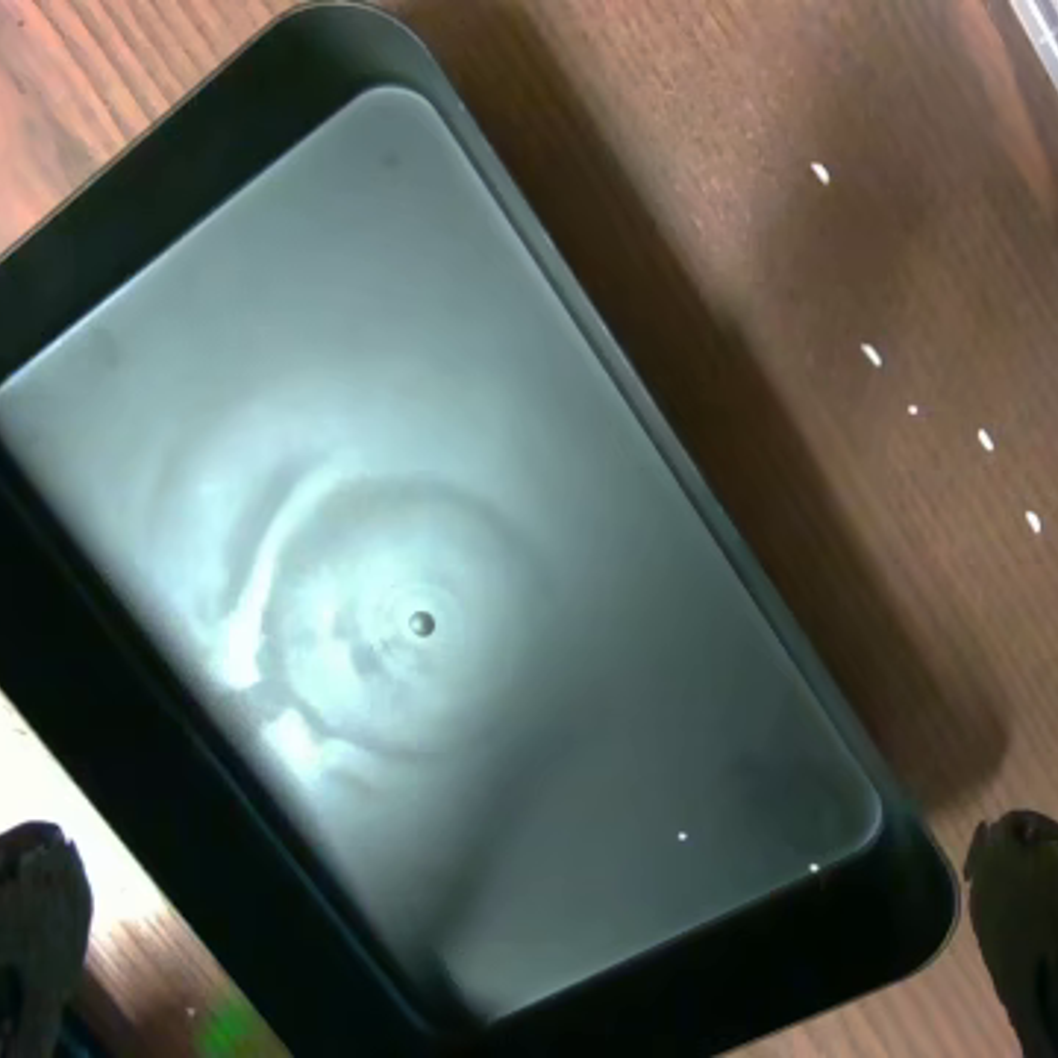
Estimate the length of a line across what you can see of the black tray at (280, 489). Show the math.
Real size ≈ 18.7 cm
Opposite edges: (104, 811), (675, 444)
Size in pixels = √((675 - 104)² + (811 - 444)²) = 679 px
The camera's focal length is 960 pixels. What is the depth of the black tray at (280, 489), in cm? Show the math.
Depth = focal length · real size / size in pixels = 960 · 18.7 / 679 = 26.4 cm
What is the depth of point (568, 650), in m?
0.27
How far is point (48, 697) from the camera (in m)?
0.27
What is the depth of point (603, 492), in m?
0.26
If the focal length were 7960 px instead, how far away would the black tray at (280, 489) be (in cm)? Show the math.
Depth = focal length · real size / size in pixels = 7960 · 18.7 / 679 = 219.2 cm
